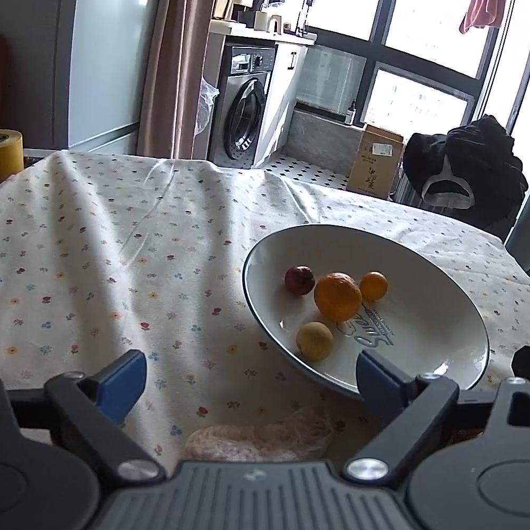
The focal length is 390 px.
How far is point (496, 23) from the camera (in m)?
1.412
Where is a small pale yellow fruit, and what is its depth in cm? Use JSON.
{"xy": [314, 339], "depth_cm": 25.8}
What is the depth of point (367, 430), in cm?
22.9
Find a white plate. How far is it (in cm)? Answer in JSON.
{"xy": [425, 325], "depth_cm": 31.7}
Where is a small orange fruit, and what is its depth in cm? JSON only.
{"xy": [337, 299], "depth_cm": 28.6}
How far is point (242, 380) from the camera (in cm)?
24.6
